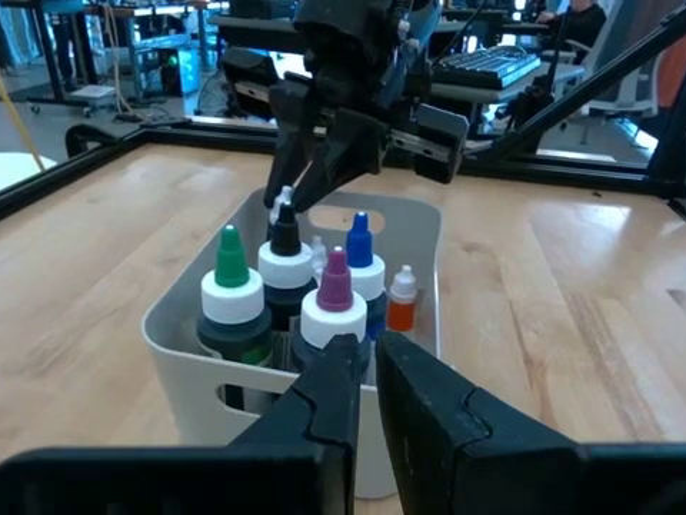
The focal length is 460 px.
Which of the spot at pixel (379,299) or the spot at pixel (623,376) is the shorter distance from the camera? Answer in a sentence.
That would be the spot at pixel (379,299).
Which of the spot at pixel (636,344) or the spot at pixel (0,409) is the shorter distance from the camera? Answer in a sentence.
That would be the spot at pixel (0,409).
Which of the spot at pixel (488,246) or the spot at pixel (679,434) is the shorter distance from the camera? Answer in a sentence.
That would be the spot at pixel (679,434).
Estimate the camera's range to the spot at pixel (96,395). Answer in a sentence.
The camera is 10.5 inches from the spot at pixel (96,395).
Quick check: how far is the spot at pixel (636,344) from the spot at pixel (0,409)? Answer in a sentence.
It comes to 16.6 inches.
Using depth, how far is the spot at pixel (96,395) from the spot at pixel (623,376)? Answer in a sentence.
The distance is about 13.2 inches.
